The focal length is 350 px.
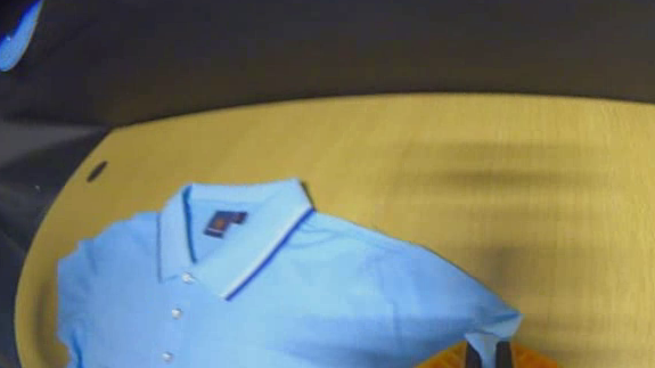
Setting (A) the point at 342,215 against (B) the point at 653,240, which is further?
(A) the point at 342,215

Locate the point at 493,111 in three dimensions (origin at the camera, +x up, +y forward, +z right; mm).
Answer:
(86, 306, 157)

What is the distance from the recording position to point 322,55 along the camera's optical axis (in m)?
0.350

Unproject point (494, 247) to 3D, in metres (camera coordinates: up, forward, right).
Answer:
(-0.049, 0.208, 0.111)

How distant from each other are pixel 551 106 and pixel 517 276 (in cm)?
21.5

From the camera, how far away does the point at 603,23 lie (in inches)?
7.46

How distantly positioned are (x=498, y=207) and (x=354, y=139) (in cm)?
16.5

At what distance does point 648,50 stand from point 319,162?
33.8 cm

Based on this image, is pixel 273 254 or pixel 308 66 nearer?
pixel 273 254

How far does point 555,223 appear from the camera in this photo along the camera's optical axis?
0.201 meters

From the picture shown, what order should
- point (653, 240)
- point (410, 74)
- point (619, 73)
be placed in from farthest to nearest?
point (410, 74) → point (619, 73) → point (653, 240)

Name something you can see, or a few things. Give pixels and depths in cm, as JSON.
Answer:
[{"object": "light blue polo shirt", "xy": [256, 320], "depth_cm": 23.5}, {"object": "wooden table", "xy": [644, 240], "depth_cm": 15.9}]

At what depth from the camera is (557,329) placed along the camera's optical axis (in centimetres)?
15.1

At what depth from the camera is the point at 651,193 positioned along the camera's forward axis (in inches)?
7.09

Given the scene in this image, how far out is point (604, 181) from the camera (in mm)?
206

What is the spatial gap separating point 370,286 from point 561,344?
5.06 inches

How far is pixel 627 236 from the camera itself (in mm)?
168

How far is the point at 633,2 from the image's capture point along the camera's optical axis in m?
0.153
